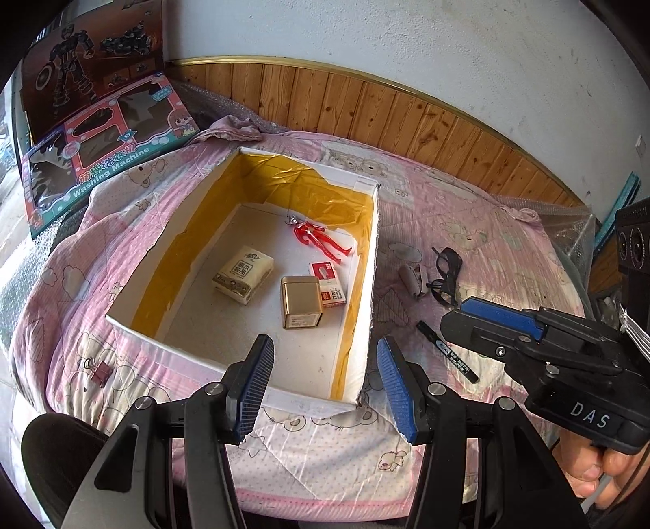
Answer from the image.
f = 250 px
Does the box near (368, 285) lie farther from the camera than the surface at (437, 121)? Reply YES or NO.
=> NO
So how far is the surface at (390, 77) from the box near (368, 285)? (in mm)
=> ~603 mm
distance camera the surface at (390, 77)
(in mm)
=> ~487 mm
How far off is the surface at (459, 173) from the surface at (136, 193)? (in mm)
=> ~888 mm
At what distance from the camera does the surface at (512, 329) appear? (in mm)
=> ~98 mm
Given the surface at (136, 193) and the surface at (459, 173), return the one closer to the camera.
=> the surface at (136, 193)
